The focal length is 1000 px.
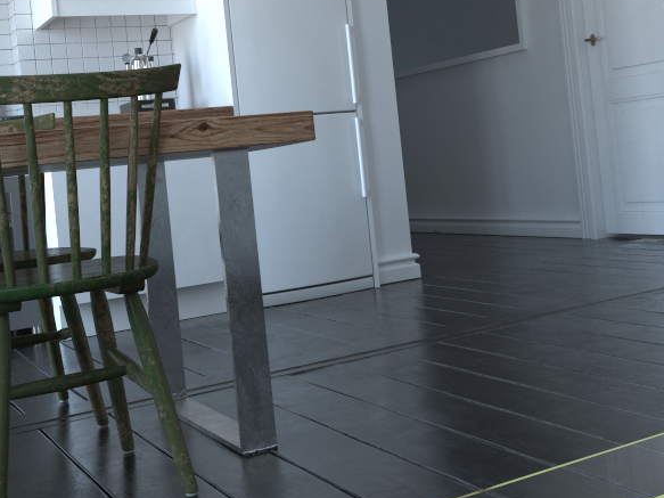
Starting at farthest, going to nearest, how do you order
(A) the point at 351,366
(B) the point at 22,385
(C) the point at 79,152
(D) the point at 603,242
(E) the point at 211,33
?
(D) the point at 603,242
(E) the point at 211,33
(A) the point at 351,366
(B) the point at 22,385
(C) the point at 79,152

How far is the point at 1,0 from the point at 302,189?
1.68 metres

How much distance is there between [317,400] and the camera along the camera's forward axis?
2634mm

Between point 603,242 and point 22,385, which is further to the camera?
point 603,242

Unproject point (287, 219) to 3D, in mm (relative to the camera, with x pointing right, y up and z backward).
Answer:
(-193, 131, -4404)

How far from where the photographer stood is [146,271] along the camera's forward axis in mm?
1949

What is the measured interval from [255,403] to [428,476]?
460 millimetres

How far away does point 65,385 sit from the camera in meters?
2.07

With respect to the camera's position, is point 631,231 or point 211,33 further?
point 631,231

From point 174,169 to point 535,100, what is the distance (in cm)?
266

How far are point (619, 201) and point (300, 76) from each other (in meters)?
2.15

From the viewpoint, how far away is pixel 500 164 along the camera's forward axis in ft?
21.0

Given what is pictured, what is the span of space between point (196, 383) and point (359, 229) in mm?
1746

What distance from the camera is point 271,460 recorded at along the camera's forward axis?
2166 mm

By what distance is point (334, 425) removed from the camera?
237 cm

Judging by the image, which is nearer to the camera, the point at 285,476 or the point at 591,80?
the point at 285,476

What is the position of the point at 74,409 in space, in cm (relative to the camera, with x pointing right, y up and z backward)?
(-70, -43, -282)

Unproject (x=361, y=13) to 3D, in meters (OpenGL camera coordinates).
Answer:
(0.14, 1.11, -4.64)

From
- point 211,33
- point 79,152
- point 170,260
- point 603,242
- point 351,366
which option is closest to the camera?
point 79,152

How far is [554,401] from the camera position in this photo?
7.73 ft

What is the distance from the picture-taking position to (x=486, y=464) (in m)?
1.97

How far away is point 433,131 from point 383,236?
8.12ft

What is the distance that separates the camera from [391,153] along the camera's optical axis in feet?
15.5
